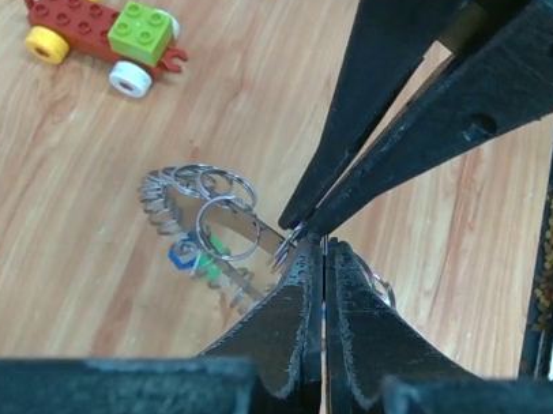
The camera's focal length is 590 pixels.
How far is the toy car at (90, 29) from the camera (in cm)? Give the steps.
True span ≈ 12.0 cm
Opposite edges: (25, 2), (182, 68)
Span in the image = √((182 - 25)² + (68 - 2)²) = 170 px
Distance = focal length · true span / span in the image = 590 · 12.0 / 170 = 41.6 cm
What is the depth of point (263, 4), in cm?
47.3
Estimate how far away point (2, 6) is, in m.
0.434
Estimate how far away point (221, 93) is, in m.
0.439
